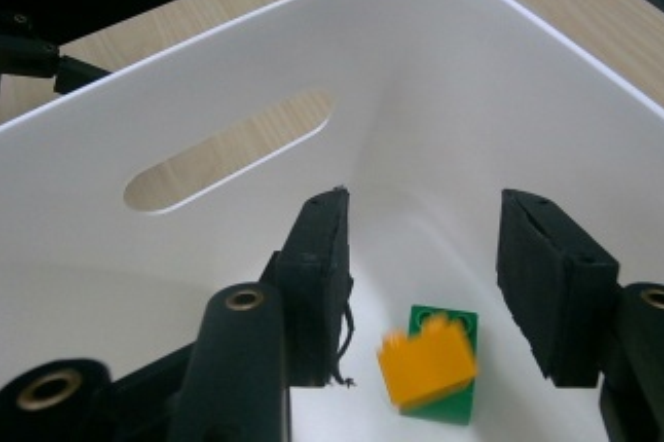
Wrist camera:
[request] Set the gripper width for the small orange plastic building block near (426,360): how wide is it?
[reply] 2.7 centimetres
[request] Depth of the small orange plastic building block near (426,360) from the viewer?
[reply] 19.1 centimetres
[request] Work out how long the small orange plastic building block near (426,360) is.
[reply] 3.9 centimetres
